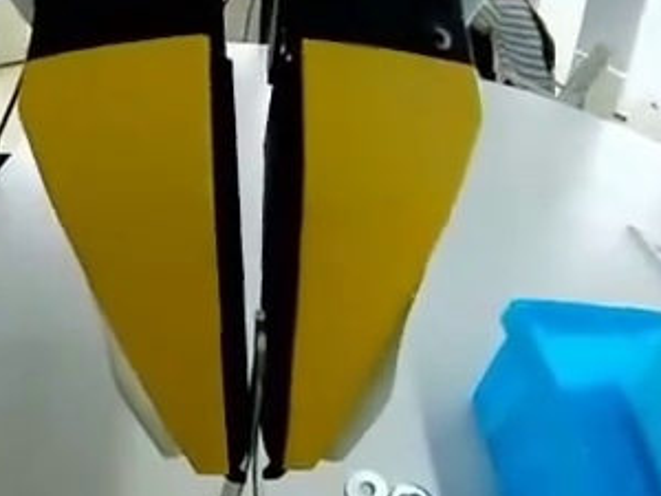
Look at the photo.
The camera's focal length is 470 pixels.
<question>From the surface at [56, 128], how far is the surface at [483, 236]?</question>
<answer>~0.304 metres.</answer>
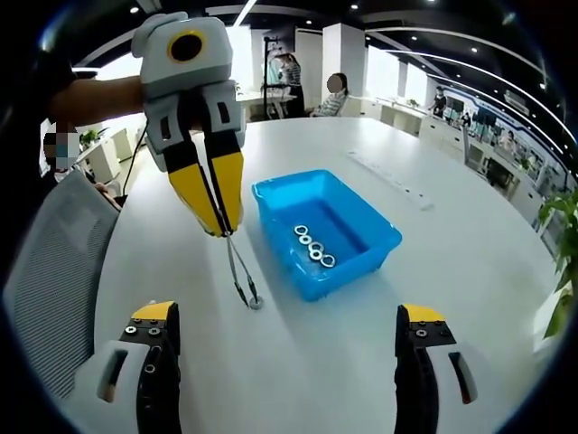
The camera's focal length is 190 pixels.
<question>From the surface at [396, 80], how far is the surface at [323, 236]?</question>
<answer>~5.758 metres.</answer>
